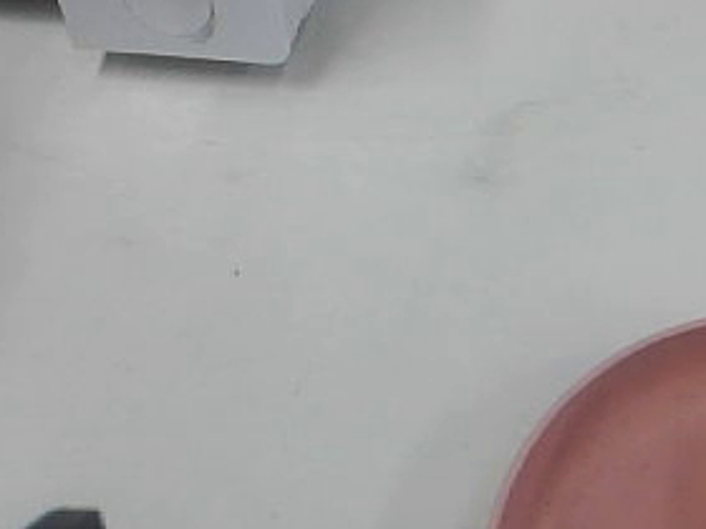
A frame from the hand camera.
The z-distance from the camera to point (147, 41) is 54 cm.
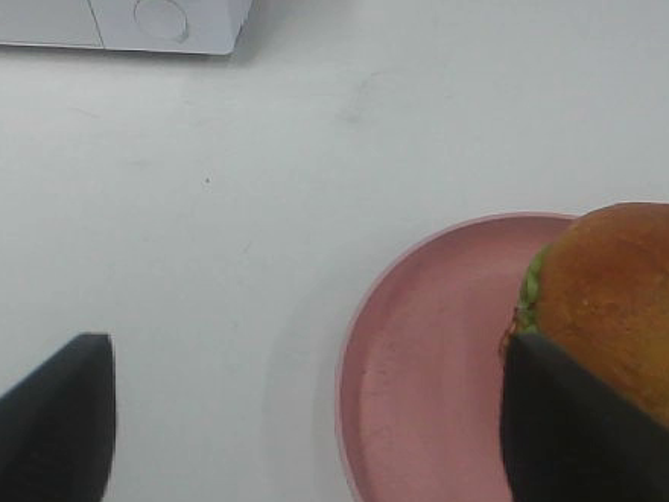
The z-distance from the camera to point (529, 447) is 11 cm.
